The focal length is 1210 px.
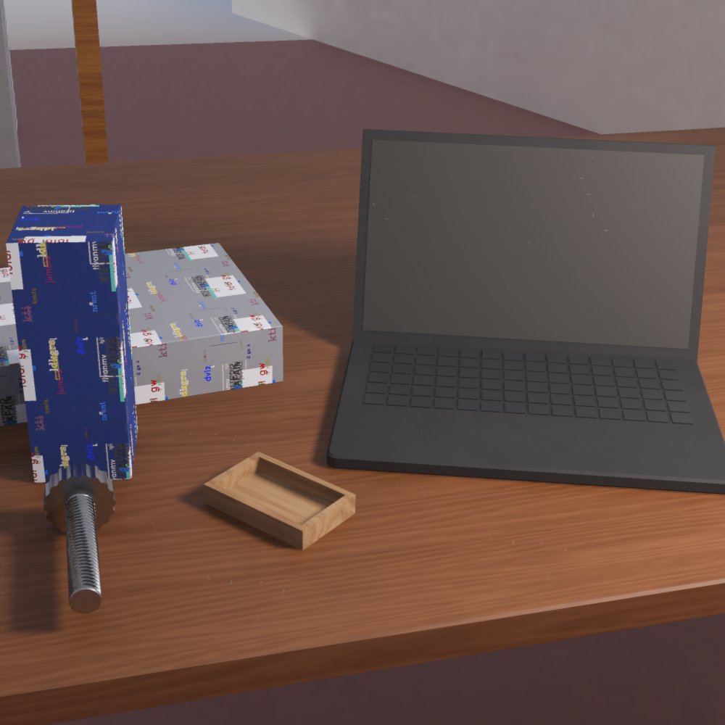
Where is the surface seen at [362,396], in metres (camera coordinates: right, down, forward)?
(0.000, 0.028, 0.989)

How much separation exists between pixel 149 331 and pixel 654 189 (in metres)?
0.45

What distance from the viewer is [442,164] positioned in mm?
1061

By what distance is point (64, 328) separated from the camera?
0.83 metres

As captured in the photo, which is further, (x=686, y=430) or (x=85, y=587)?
(x=686, y=430)

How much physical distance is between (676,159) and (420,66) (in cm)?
398.5

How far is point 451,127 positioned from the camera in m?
4.22

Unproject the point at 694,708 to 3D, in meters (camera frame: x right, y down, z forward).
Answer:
(0.456, 0.476, 1.658)

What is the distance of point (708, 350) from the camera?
1108 mm

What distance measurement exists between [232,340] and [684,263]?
399 millimetres

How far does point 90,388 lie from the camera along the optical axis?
85.5 cm

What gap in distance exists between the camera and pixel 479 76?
15.154 ft

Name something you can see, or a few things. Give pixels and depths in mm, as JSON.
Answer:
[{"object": "bolt", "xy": [79, 516], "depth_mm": 790}, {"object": "laptop", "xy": [531, 312], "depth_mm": 1070}]

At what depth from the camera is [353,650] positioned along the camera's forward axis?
0.74 m

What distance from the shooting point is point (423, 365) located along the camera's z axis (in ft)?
3.42

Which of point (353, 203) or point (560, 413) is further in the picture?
point (353, 203)

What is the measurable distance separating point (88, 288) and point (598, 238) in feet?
1.52

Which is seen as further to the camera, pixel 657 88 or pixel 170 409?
pixel 657 88
